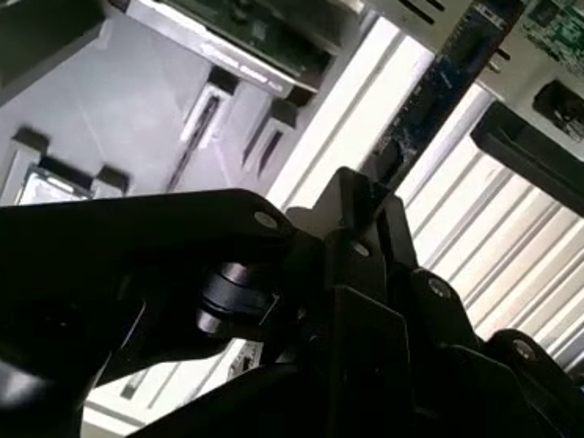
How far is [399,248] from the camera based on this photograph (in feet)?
0.44

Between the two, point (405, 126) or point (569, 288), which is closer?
point (405, 126)

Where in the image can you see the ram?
(448, 88)

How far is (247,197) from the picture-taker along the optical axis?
0.384 ft

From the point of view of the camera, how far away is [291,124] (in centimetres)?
32.2

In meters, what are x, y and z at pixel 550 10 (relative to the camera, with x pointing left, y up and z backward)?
(-0.128, 0.103, -0.300)

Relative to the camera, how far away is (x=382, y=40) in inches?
12.64

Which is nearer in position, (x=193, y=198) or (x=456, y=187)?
(x=193, y=198)

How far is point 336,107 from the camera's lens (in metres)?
0.34

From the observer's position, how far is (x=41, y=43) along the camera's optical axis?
25.8 centimetres

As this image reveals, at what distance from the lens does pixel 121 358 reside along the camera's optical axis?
92 mm

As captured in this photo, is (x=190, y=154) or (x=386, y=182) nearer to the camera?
(x=386, y=182)

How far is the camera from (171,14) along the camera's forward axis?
0.805 feet

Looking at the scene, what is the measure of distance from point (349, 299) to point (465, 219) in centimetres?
29.1

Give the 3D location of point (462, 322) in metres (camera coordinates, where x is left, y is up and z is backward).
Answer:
(-0.032, -0.020, -0.115)

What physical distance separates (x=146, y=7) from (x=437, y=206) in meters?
0.20

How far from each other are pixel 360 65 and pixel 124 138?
0.13 m

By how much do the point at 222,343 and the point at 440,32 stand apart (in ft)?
0.32
